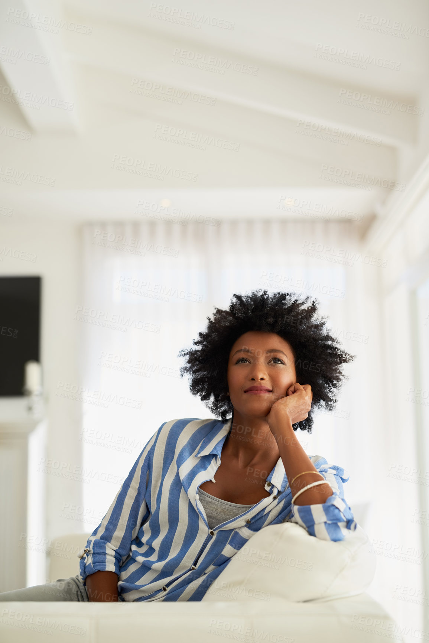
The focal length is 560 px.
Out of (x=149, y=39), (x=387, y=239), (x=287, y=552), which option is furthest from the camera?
(x=387, y=239)

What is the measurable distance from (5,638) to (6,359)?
3.12 m

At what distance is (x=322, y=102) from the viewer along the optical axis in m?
3.10

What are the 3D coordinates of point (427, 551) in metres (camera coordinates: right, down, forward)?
(1.31, 1.42, 3.44)

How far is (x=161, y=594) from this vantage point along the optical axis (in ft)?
4.57

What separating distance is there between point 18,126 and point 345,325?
101 inches

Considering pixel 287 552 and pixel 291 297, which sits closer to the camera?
pixel 287 552

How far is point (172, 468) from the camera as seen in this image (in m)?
1.53

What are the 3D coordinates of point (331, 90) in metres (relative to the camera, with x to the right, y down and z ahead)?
(0.65, -1.28, 3.09)

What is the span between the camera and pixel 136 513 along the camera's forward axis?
1.53m

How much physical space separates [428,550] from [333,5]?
3.06 metres

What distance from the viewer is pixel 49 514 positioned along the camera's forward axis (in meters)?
3.76

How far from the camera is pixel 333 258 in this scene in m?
4.11

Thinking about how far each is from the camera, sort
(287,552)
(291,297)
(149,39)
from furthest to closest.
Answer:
1. (149,39)
2. (291,297)
3. (287,552)

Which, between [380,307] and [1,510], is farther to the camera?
[380,307]

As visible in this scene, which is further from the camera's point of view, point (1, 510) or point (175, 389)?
point (175, 389)

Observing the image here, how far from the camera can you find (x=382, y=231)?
365cm

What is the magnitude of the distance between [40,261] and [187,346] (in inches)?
49.6

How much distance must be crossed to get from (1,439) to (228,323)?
2.07 meters

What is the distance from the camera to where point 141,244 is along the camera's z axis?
4.10 meters

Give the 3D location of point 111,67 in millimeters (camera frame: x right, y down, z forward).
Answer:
(-574, -1414, 3092)

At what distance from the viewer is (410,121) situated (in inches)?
115

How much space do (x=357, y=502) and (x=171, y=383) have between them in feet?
5.11
